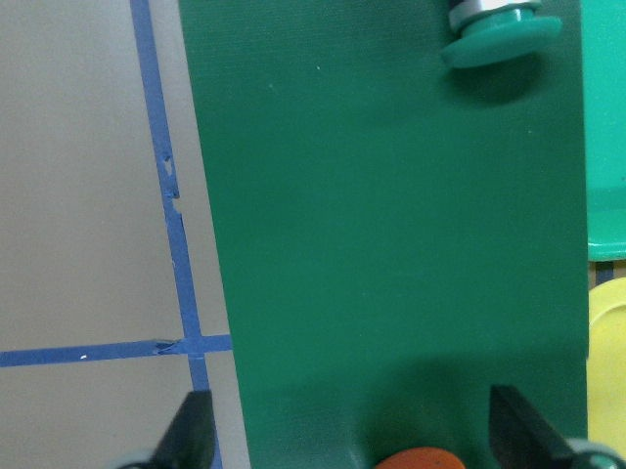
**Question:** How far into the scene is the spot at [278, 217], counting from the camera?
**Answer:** 18.6 cm.

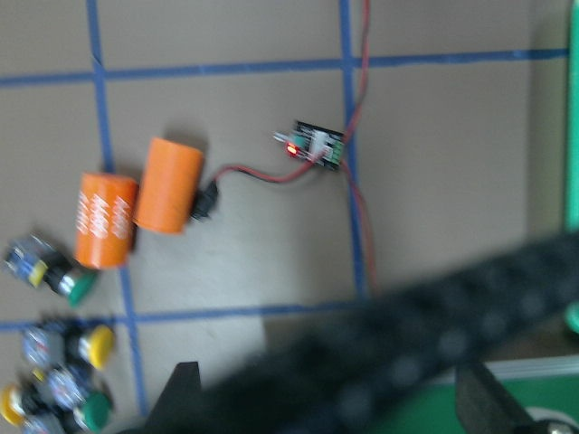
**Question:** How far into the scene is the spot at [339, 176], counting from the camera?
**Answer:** 42.2 cm.

